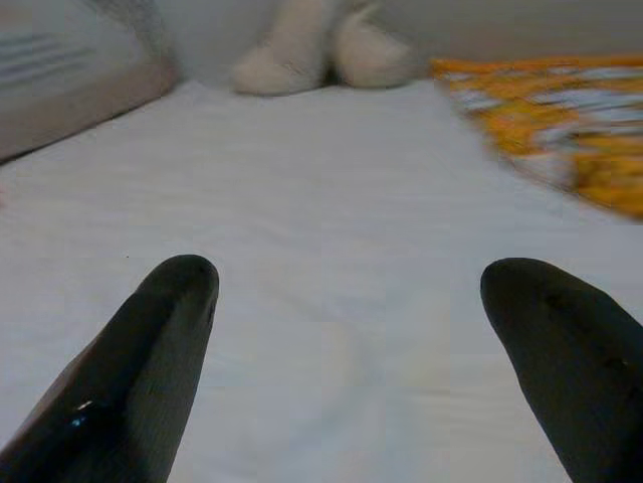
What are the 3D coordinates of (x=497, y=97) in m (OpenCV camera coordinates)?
(0.355, -0.284, 0.815)

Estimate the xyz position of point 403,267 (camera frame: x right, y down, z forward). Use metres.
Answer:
(0.073, 0.025, 0.364)

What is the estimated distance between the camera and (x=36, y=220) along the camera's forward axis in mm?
492

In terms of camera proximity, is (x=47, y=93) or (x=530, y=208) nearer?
(x=530, y=208)

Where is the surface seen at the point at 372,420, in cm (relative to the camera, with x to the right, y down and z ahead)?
(3.0, 10.5, 23.7)

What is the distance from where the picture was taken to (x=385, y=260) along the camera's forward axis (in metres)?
0.376

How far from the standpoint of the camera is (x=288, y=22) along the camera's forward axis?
3.209ft

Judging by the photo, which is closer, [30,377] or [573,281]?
[573,281]

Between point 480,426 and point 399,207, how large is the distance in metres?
0.274

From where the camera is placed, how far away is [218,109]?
0.922 m

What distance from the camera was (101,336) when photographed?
0.067 metres

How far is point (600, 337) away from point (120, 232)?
474 mm

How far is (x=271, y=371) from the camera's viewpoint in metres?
0.271

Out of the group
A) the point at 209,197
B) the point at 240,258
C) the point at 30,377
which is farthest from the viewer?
the point at 209,197

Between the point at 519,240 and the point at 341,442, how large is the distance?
26.4 centimetres

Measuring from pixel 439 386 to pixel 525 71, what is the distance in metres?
0.987

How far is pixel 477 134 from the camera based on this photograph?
2.123 feet

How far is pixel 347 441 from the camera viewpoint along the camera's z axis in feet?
0.745

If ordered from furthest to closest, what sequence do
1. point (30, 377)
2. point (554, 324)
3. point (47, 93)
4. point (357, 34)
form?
1. point (357, 34)
2. point (47, 93)
3. point (30, 377)
4. point (554, 324)

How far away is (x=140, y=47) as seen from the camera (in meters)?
1.034

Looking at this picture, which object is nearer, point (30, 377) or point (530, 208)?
point (30, 377)

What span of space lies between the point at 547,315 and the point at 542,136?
0.608 metres

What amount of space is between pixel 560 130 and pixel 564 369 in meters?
0.645
